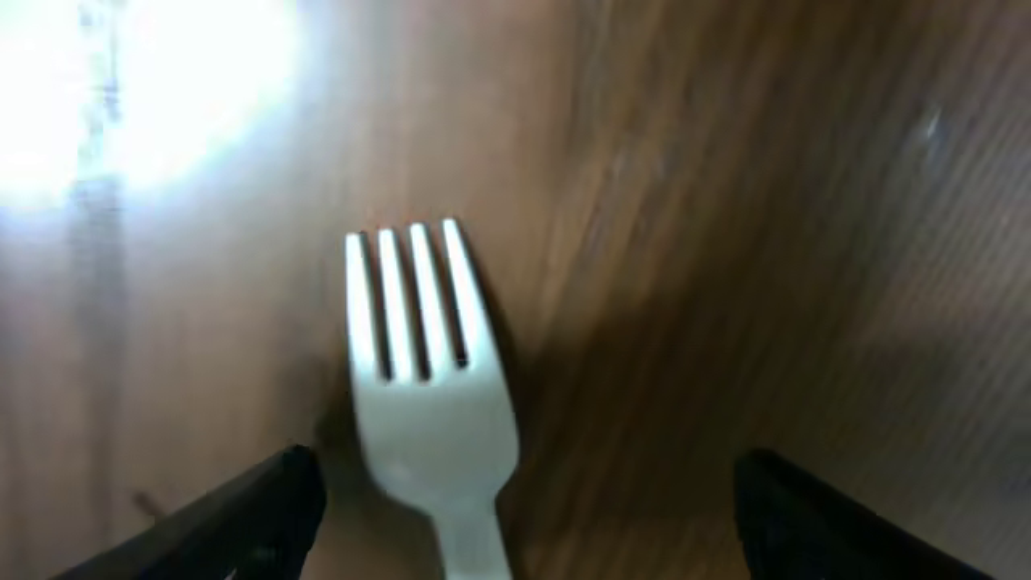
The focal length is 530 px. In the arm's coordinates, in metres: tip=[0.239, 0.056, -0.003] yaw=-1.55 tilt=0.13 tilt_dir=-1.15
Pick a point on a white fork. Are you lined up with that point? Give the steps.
White fork: pixel (429, 410)
Going straight down, the gripper lands at: (511, 462)
Error right in the image ≈ -0.015 m
Error up in the image ≈ 0.013 m
Image right, in the arm's axes = (cos(yaw), sin(yaw)) = (cos(-1.55), sin(-1.55)) = (0.021, -1.000)
Image up, in the arm's axes = (-sin(yaw), cos(yaw)) = (1.000, 0.021)
Move = error right · image right + error up · image up = -0.015 · (0.021, -1.000) + 0.013 · (1.000, 0.021) = (0.013, 0.015) m
Goal = tip + move = (0.239, 0.056) + (0.013, 0.015) = (0.252, 0.071) m
Distance to move = √(0.013² + 0.015²) = 0.01985 m
Lined up (within 0.02 m)? 0.01985 < 0.02, so yes
